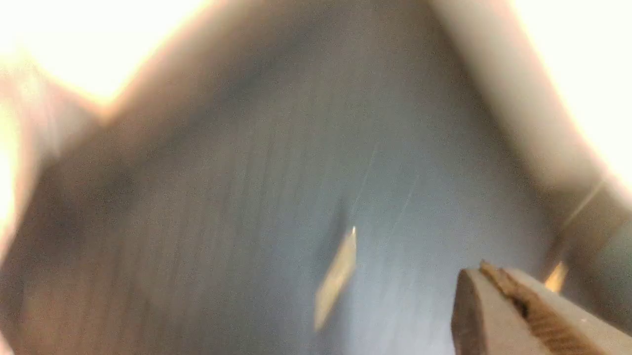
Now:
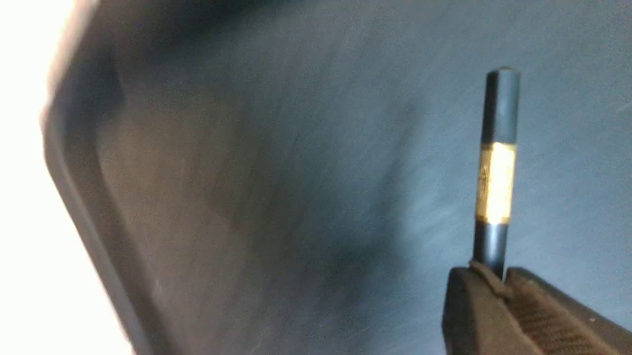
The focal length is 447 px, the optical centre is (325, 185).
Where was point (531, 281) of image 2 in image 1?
on the gripper
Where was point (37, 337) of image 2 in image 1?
out of view
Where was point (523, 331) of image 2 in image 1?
on the gripper
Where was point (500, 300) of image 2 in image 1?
on the gripper
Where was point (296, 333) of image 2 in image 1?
out of view
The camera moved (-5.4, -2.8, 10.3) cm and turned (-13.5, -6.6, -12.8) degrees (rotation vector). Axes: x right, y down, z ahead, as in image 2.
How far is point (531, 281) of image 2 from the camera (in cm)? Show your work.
Match in image 1: it moves with the camera, so can't triangulate
Estimated depth ≈ 9.8 cm
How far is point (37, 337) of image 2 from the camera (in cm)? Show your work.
Match in image 1: out of view, so can't triangulate
Estimated depth ≈ 17.3 cm
